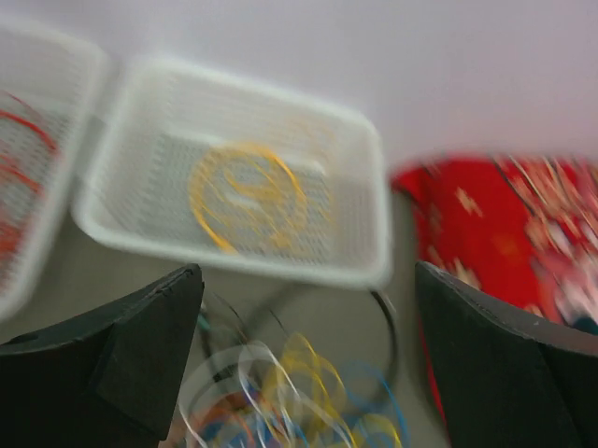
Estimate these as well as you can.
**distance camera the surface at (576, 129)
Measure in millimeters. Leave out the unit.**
534

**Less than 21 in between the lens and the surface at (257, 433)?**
yes

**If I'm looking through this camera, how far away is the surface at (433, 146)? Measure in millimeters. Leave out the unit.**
592

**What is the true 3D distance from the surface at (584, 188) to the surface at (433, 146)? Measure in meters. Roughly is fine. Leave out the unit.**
0.23

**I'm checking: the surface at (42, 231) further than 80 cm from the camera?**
no

